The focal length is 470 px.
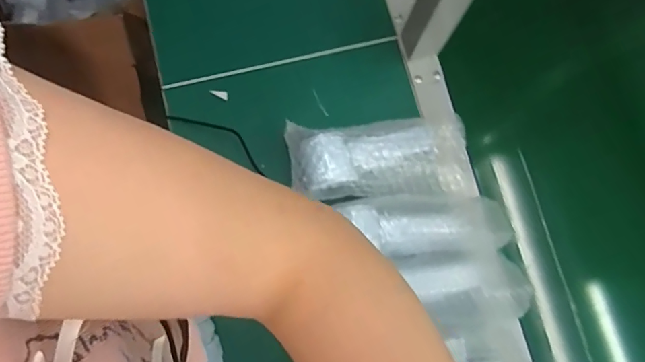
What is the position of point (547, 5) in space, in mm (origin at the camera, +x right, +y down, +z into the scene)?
(464, -362, 962)

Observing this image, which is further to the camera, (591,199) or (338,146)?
(591,199)

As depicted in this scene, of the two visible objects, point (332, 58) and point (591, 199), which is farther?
point (591, 199)

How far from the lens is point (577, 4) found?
0.939 metres

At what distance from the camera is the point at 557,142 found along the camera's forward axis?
1030 mm

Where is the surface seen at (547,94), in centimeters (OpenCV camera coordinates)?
(49.6, -19.1, 103.2)

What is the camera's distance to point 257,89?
599 mm

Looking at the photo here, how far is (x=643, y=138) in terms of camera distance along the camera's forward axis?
92.0cm

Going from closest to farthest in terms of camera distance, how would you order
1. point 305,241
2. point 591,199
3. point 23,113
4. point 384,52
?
point 23,113
point 305,241
point 384,52
point 591,199

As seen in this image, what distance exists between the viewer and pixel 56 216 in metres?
0.124

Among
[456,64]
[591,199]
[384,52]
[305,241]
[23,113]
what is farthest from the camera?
[456,64]

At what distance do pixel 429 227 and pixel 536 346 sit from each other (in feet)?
0.754

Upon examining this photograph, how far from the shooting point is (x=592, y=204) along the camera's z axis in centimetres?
95.7

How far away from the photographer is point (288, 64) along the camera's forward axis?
0.582 meters

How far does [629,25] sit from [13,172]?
1.087 m

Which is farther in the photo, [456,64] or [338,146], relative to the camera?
[456,64]

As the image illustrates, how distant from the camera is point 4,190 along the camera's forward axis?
0.377ft

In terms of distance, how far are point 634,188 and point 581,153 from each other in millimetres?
124

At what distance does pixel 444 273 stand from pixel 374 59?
282 mm

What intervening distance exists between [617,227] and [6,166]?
1034 millimetres

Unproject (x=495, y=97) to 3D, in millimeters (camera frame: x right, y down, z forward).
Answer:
(404, -194, 1092)

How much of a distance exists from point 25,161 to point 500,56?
1.077 m

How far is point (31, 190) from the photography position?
120 millimetres
